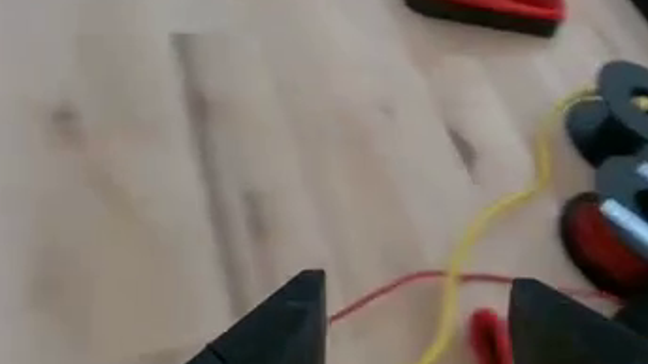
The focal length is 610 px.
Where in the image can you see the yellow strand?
(447, 297)

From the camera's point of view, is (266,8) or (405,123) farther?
(266,8)

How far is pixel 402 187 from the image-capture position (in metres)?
0.290

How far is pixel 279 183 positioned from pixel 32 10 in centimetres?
14.6

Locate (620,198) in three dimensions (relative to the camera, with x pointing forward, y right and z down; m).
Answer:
(0.274, 0.138, 0.008)

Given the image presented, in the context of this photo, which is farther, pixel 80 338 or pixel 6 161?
pixel 6 161

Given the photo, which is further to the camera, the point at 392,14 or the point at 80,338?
the point at 392,14

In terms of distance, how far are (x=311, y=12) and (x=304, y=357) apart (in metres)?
0.298

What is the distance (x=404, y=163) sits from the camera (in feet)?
0.983

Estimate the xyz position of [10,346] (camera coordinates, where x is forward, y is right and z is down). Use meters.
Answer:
(0.205, -0.102, 0.054)

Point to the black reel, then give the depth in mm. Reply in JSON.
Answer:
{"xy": [635, 108], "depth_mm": 323}

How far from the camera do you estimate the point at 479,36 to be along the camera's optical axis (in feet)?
1.255

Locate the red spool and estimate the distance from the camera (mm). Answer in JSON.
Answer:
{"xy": [626, 231], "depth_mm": 262}

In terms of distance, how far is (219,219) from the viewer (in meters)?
0.254

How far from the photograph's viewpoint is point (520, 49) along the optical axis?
1.267 feet

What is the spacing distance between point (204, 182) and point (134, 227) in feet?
0.118

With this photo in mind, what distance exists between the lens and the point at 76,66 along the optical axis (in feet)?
0.935

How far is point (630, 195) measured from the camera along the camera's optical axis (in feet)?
0.904

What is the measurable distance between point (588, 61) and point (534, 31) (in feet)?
0.140

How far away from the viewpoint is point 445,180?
29.9cm
